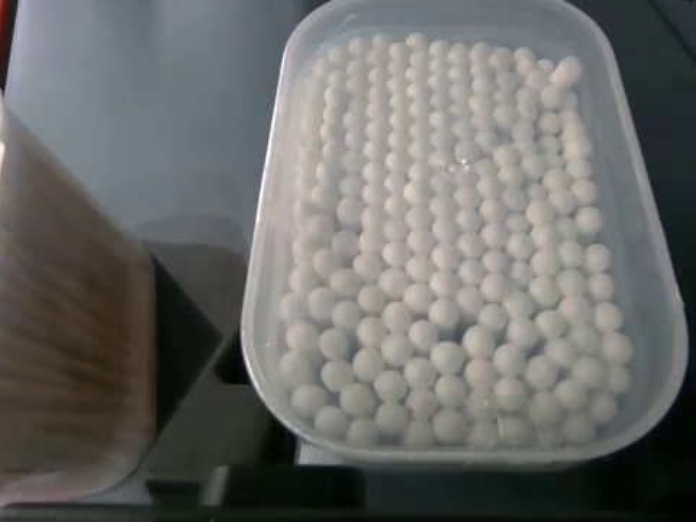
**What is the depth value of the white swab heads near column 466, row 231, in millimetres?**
The white swab heads near column 466, row 231 sits about 84 millimetres away.

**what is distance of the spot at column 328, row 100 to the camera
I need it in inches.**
The spot at column 328, row 100 sits about 3.8 inches away.

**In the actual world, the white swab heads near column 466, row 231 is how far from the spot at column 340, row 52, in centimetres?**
approx 4.5 centimetres

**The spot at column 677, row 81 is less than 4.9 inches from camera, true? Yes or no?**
no

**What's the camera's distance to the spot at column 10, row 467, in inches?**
The camera is 4.2 inches from the spot at column 10, row 467.

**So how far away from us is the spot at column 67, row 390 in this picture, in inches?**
The spot at column 67, row 390 sits about 4.6 inches away.

